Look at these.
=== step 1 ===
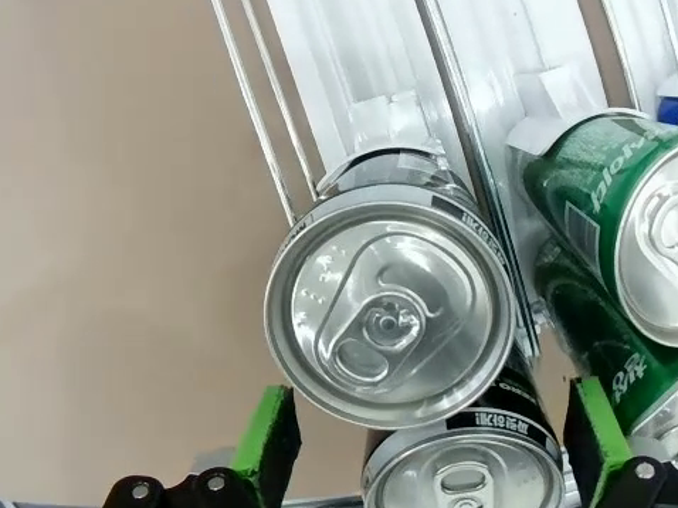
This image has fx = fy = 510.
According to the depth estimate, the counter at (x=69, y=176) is 26.8 cm from the camera.
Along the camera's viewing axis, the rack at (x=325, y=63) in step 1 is 22.3 cm out.
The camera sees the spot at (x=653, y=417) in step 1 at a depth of 11.2 cm.
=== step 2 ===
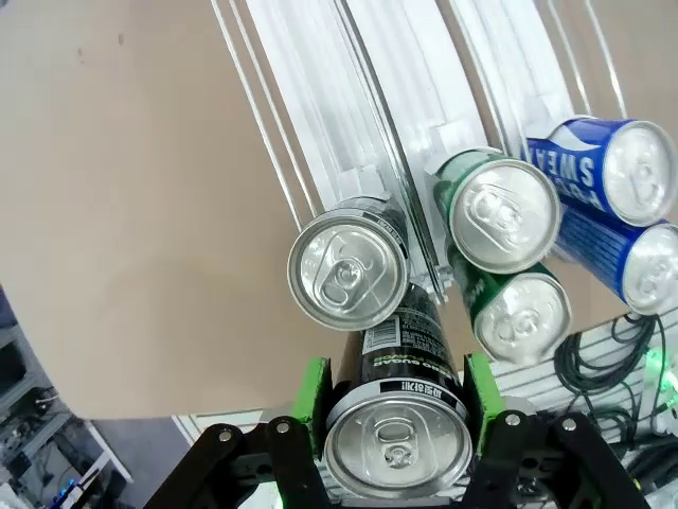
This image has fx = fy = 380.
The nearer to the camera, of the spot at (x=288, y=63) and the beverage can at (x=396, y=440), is the beverage can at (x=396, y=440).
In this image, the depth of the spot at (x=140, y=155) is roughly 31.8 cm.
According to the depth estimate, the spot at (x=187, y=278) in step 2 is 35.3 cm from the camera.
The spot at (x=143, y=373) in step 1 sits 30.3 cm from the camera.
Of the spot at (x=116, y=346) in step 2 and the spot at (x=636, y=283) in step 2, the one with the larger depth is the spot at (x=116, y=346) in step 2.
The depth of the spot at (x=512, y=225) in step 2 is 15.7 cm.
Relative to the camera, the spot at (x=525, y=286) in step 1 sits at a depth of 24.2 cm.
